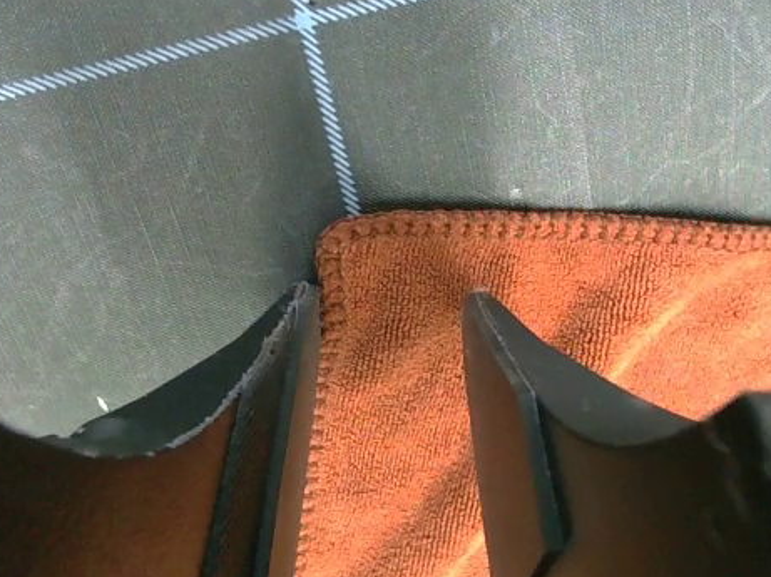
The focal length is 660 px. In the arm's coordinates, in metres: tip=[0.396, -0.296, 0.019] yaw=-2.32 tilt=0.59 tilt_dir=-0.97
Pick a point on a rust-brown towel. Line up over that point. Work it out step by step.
Rust-brown towel: pixel (694, 313)
Where the gripper would land: (386, 295)
Error right in the image: about 0.080 m
Error up in the image: about -0.010 m
Image right, in the arm's axes = (cos(yaw), sin(yaw)) = (cos(-2.32), sin(-2.32)) = (-0.681, -0.732)
Image up, in the arm's axes = (-sin(yaw), cos(yaw)) = (0.732, -0.681)
Move = error right * image right + error up * image up = 0.080 * (-0.681, -0.732) + (-0.010) * (0.732, -0.681) = (-0.062, -0.052) m
Target = tip + move = (0.396, -0.296) + (-0.062, -0.052) = (0.334, -0.348) m
Length of the move = sqrt((-0.062)^2 + (-0.052)^2) = 0.081 m
Already lined up (within 0.02 m)? 0.081 >= 0.02, so no
